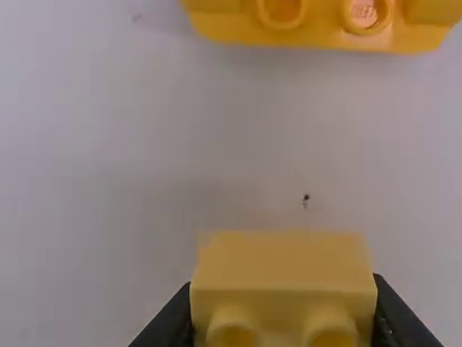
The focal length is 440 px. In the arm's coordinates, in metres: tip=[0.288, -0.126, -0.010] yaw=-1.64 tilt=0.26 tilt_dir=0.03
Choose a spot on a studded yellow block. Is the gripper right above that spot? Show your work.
Studded yellow block: pixel (282, 325)
Where the gripper would land: (282, 303)
Error right in the image ~ 0.001 m
Error up in the image ~ 0.006 m (as if seen from straight overhead; perspective puts the point's pixel below the landing spot)
Image right, in the arm's axes = (cos(yaw), sin(yaw)) = (cos(-1.64), sin(-1.64)) = (-0.069, -0.998)
Image up, in the arm's axes = (-sin(yaw), cos(yaw)) = (0.998, -0.069)
Move = error right * image right + error up * image up = 0.001 * (-0.069, -0.998) + 0.006 * (0.998, -0.069) = (0.006, -0.001) m
New position = tip + move = (0.288, -0.126) + (0.006, -0.001) = (0.294, -0.127) m
Distance to move = sqrt(0.006**2 + (-0.001)**2) = 0.006 m
Lined up (within 0.02 m)? 0.006 < 0.02, so yes
